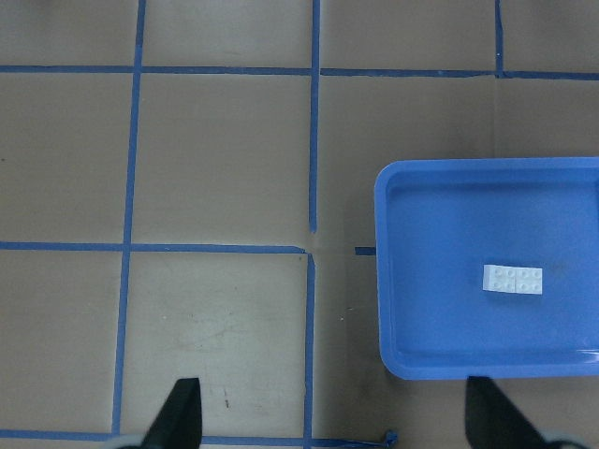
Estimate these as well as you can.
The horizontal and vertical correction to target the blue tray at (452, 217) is 18.1 centimeters right and 2.6 centimeters up.
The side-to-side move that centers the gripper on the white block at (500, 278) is 23.2 centimeters right.
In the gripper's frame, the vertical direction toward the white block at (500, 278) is down.
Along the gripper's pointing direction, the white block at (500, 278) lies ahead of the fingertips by 37.0 centimeters.
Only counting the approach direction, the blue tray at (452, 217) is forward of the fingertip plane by 40.2 centimeters.
